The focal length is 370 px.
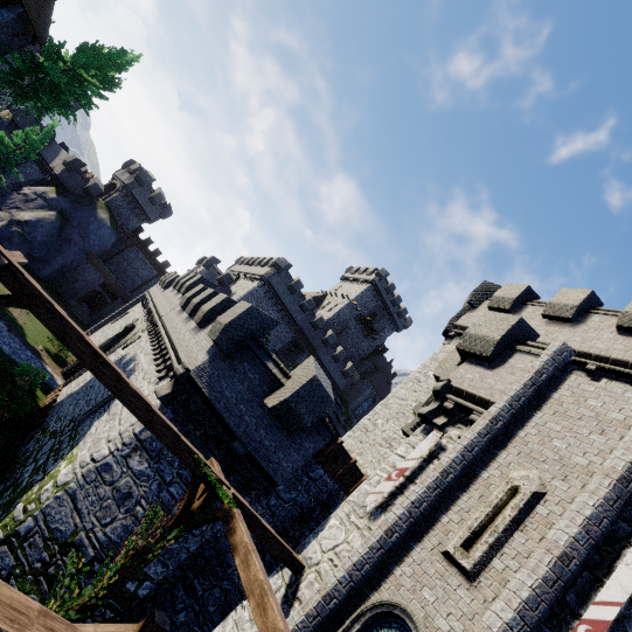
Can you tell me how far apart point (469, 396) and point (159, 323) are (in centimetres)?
1870

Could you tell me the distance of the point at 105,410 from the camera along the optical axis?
612 inches

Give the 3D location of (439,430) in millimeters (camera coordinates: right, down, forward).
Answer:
(3702, 3426, 11023)

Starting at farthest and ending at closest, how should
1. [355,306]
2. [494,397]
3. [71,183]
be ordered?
[355,306], [71,183], [494,397]

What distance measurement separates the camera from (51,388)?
25.0m

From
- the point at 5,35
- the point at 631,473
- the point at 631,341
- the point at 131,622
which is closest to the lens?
the point at 631,473

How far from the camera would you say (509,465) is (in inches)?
354

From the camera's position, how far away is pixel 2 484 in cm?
1456

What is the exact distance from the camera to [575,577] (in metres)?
6.52

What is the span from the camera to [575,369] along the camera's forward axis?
1445 cm

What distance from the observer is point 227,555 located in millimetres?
12949

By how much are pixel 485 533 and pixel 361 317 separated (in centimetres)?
5272

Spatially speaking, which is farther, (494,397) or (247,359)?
(247,359)

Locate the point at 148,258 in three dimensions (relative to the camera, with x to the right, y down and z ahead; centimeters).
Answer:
(-2413, -823, 5462)

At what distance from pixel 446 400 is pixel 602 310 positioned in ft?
31.8

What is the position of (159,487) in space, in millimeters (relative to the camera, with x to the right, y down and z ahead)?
(-4926, 5416, 11670)

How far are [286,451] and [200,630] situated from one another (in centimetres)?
606

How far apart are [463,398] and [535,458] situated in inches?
102

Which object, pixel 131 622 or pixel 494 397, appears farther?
pixel 131 622

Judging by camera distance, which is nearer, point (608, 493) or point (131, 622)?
point (608, 493)

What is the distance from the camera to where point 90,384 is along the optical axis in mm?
20801

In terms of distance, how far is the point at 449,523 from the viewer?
28.1ft

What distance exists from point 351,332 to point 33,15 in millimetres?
48284
